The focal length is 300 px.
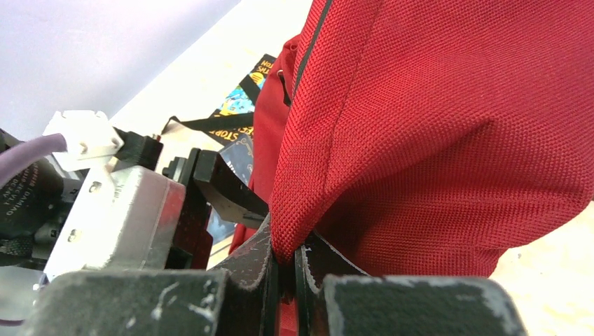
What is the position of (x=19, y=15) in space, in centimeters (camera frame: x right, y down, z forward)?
(-47.0, -26.2, 50.9)

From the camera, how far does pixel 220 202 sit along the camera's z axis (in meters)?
0.209

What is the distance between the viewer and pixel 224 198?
0.200 metres

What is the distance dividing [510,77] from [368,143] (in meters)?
0.062

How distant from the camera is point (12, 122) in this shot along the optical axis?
1.898 ft

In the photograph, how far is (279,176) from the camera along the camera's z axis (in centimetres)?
9.8

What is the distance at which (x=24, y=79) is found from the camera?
0.556m

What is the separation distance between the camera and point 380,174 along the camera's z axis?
107 millimetres

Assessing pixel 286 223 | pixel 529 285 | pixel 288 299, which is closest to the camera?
pixel 286 223

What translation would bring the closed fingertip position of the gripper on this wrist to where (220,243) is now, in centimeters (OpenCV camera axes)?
(-10.5, 8.4, 28.3)

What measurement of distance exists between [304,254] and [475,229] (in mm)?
81

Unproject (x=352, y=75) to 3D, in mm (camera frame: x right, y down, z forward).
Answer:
(19, -32, 102)

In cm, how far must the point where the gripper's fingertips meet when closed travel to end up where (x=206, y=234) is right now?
10.2

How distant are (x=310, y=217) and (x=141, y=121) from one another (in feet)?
2.060

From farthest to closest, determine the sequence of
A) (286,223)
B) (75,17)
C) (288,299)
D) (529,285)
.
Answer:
(75,17)
(529,285)
(288,299)
(286,223)

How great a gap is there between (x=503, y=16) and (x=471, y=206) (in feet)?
0.248

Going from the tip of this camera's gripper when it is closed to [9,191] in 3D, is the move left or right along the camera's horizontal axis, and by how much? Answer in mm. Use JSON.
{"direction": "left", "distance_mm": 136}

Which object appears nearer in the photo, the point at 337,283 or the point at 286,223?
the point at 337,283

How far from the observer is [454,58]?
0.358 ft

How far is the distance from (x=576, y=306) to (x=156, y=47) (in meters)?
0.849

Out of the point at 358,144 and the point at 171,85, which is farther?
the point at 171,85

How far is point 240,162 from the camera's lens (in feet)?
1.538

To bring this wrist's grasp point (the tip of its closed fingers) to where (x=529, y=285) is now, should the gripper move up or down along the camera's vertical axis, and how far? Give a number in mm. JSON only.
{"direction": "down", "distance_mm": 110}

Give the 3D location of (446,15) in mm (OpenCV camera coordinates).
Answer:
(56, -58, 112)

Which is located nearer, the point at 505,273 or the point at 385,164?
the point at 385,164

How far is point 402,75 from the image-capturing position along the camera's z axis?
105 millimetres

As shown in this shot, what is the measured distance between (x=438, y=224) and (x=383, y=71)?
69 millimetres
